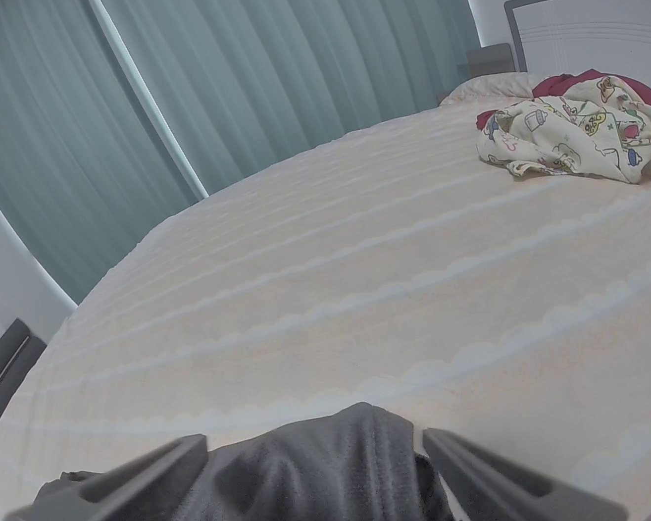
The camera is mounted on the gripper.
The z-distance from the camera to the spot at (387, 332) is 15.7 centimeters.
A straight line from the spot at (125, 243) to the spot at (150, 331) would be 167.0 centimeters long.
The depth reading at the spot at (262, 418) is 13.1 centimeters.
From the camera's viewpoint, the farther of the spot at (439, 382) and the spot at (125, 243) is the spot at (125, 243).
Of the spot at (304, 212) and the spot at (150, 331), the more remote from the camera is the spot at (304, 212).
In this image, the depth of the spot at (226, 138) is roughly 128.7 centimeters.
